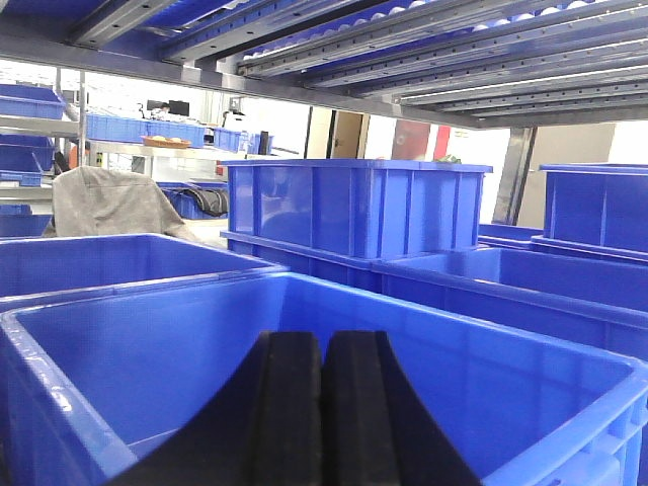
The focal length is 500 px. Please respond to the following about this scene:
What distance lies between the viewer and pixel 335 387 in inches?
3.74

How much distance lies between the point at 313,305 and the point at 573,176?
67.0 cm

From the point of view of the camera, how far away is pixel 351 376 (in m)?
0.097

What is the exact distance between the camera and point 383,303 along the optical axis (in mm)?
495

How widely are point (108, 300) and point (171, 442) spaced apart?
0.436 metres

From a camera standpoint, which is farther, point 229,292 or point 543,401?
point 229,292

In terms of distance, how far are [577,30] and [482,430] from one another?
0.569 m

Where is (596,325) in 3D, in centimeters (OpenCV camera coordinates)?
(27.7, 10.3, 49.0)

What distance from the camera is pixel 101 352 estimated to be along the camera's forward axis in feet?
1.539

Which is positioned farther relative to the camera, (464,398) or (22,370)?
(464,398)

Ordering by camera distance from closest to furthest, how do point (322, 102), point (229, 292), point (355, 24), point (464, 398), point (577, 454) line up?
point (577, 454), point (464, 398), point (229, 292), point (355, 24), point (322, 102)

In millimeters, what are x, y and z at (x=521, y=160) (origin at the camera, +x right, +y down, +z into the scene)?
(591, -166, 1419)

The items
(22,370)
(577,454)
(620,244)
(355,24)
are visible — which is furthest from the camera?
(620,244)

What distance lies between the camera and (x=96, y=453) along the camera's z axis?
0.206 metres

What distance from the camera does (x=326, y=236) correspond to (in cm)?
81.2

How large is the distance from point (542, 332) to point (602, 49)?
465 millimetres

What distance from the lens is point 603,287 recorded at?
792 mm

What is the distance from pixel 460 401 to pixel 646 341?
18.9 cm

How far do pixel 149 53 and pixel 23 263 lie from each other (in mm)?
401

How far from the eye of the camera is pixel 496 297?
572 mm

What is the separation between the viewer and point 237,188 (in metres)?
0.998

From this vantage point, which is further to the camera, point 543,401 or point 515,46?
point 515,46

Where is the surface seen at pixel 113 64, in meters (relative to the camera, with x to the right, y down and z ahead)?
(-0.324, -0.254, 0.824)
